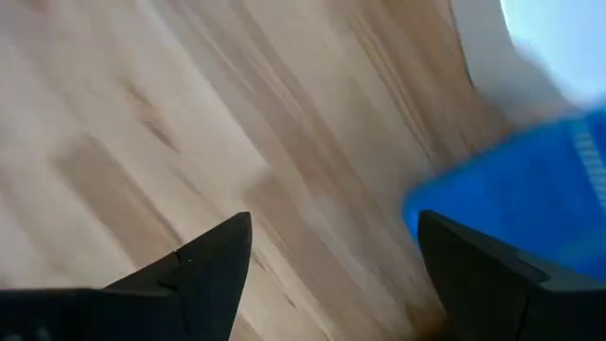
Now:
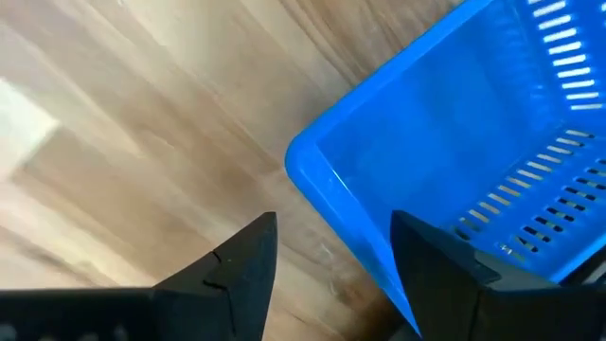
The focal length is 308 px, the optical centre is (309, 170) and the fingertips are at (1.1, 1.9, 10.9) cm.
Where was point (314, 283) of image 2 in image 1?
[393, 302]
